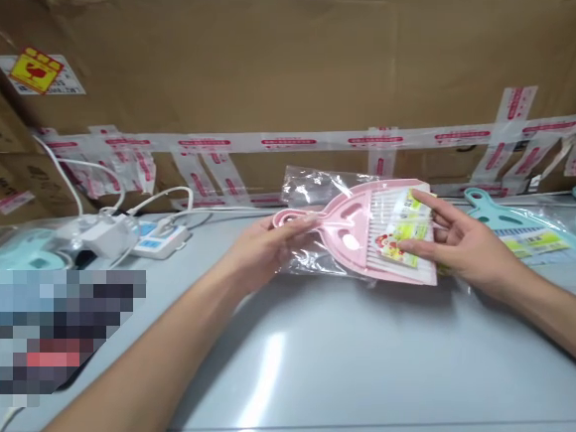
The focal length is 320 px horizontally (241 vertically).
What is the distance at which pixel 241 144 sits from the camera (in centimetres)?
49.1

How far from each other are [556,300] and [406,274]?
0.141 m

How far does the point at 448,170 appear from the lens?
19.94 inches

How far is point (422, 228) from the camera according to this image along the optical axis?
374 millimetres

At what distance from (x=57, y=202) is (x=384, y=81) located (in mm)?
673

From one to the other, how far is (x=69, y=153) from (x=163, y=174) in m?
0.156

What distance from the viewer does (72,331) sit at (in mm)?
475

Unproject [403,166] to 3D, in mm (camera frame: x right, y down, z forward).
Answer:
(193, -107, 498)

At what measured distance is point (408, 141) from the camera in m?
0.443

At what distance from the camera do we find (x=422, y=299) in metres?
0.420

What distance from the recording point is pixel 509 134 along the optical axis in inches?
16.33

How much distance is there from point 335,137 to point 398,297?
0.301m

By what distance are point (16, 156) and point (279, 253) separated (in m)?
0.508

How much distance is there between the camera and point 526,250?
43.0 cm

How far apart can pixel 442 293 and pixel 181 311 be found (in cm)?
30.5

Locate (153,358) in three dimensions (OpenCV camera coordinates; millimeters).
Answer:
(-118, 165, 355)

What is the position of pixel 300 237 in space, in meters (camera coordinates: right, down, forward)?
(0.020, 0.037, 0.454)

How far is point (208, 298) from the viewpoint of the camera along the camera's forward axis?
0.375 m
